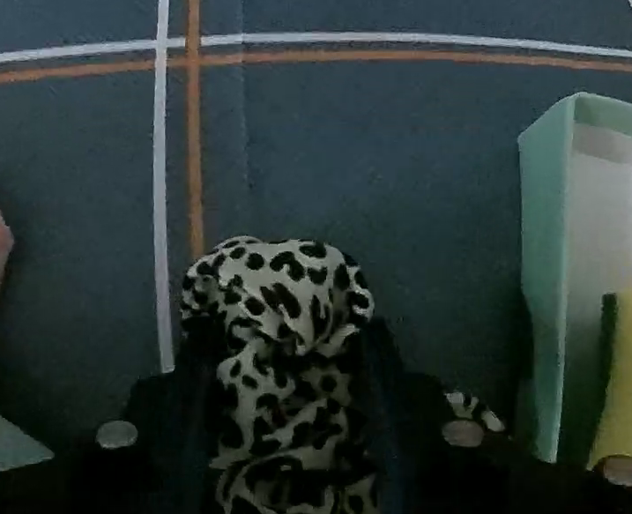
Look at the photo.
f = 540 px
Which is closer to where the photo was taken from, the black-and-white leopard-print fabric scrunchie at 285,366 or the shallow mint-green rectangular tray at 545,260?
black-and-white leopard-print fabric scrunchie
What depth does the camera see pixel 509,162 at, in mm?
160
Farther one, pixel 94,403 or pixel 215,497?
pixel 94,403
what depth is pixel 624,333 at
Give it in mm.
118
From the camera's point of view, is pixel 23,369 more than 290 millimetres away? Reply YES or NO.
NO.
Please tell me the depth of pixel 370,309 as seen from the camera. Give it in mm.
118
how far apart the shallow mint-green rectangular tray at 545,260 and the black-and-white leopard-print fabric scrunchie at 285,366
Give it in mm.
73
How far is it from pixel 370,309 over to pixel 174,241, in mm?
53
